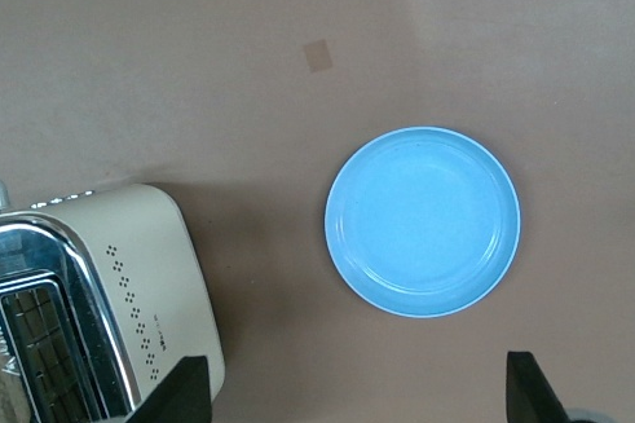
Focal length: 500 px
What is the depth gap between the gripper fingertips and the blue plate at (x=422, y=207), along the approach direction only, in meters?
About 0.36 meters along the axis.
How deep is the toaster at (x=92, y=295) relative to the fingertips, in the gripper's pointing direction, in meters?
It's 0.19 meters.
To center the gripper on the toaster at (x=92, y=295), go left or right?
Hmm, left.
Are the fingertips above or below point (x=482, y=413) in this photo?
The fingertips appear above point (x=482, y=413) in the photo.
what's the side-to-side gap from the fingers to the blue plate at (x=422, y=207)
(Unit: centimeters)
Looks like 4 centimeters to the right.
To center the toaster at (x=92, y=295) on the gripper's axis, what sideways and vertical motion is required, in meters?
Go 0.21 meters to the left and 0.04 meters down.
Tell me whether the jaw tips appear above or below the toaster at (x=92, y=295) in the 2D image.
The jaw tips appear below the toaster at (x=92, y=295) in the 2D image.
